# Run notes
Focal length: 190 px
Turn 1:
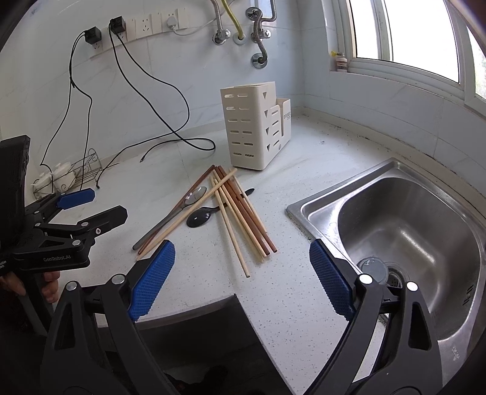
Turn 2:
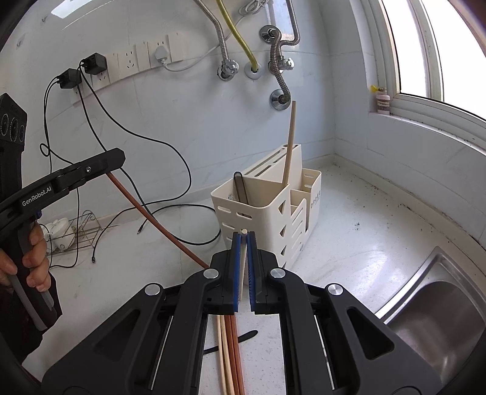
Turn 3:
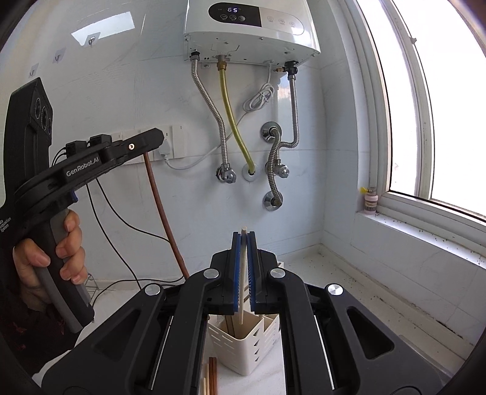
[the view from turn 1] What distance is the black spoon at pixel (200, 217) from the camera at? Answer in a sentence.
I'd estimate 0.273 m.

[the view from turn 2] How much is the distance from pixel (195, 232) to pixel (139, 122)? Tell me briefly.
0.315 m

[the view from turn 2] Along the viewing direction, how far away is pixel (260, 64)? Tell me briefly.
Maybe 0.418 m.

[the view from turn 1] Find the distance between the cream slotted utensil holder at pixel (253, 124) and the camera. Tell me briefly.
Somewhere near 0.318 m.

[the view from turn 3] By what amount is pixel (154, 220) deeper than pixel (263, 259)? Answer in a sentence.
Depth difference is 0.385 m.

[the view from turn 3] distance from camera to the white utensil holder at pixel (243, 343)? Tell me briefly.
Roughly 0.196 m from the viewpoint.

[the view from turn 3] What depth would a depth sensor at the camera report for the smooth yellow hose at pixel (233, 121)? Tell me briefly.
Approximately 0.433 m.

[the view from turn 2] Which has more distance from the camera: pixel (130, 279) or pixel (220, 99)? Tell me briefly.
Looks like pixel (220, 99).

